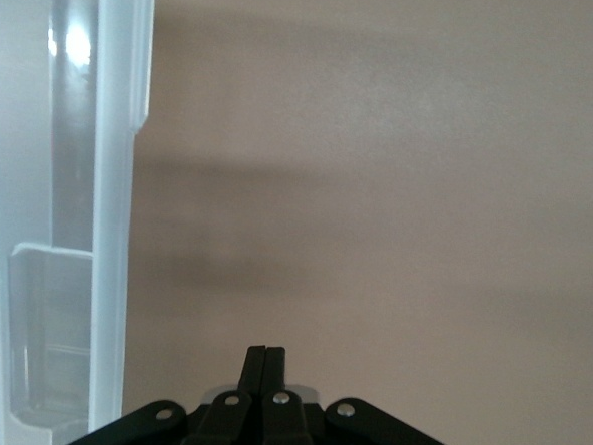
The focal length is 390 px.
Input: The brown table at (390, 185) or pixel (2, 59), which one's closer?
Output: pixel (2, 59)
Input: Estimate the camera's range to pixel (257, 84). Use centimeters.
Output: 30.8
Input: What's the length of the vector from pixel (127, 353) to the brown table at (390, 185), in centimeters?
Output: 28.7
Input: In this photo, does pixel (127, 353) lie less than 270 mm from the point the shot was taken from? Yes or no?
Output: no
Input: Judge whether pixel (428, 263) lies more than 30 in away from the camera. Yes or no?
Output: no
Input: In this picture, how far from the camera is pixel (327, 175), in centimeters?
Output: 32.2
